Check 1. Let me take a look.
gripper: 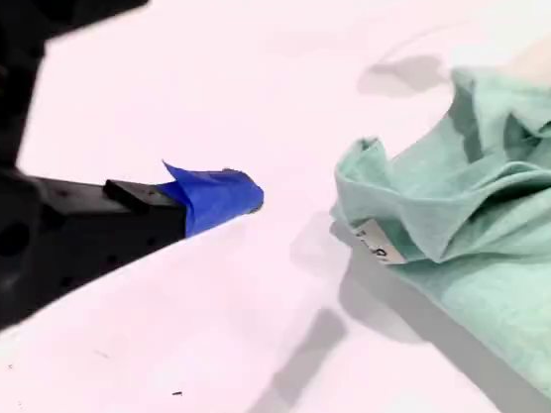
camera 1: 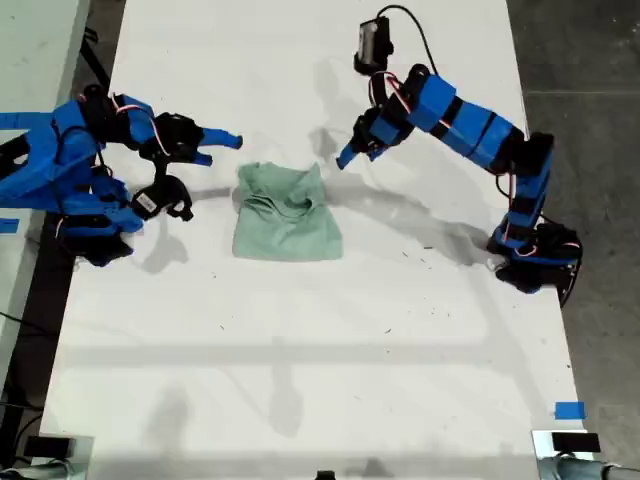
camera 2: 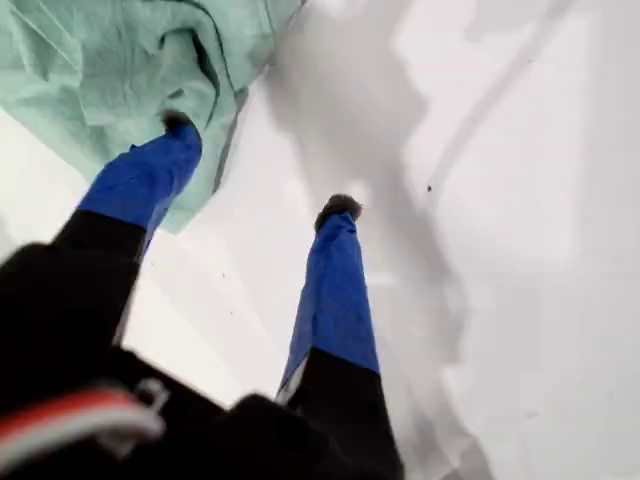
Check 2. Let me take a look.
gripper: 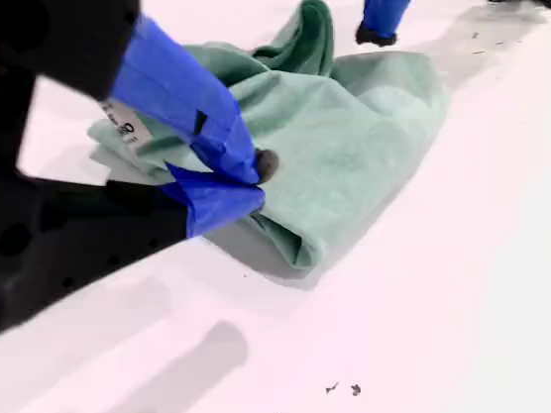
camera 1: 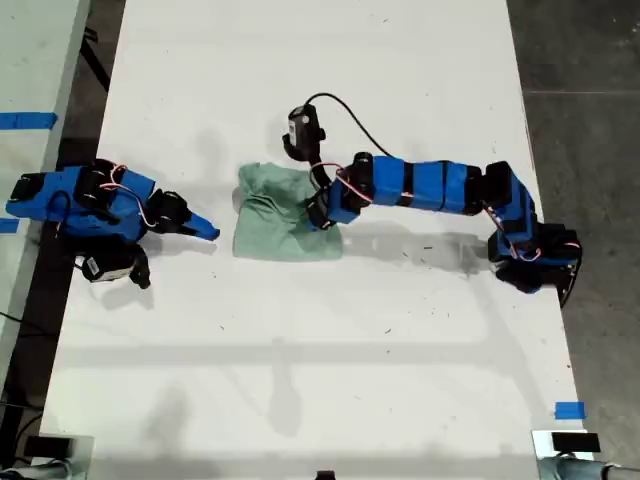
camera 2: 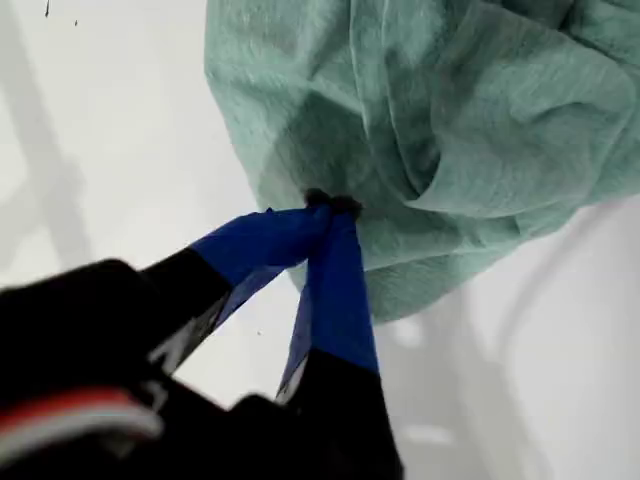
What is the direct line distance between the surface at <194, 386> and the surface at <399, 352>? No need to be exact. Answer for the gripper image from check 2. 6 cm
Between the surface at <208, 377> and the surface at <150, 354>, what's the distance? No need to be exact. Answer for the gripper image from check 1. 4 cm
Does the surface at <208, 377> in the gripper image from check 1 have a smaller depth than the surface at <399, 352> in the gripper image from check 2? no
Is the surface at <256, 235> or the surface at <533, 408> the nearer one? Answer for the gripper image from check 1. the surface at <533, 408>
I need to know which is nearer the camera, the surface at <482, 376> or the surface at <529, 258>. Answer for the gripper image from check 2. the surface at <482, 376>
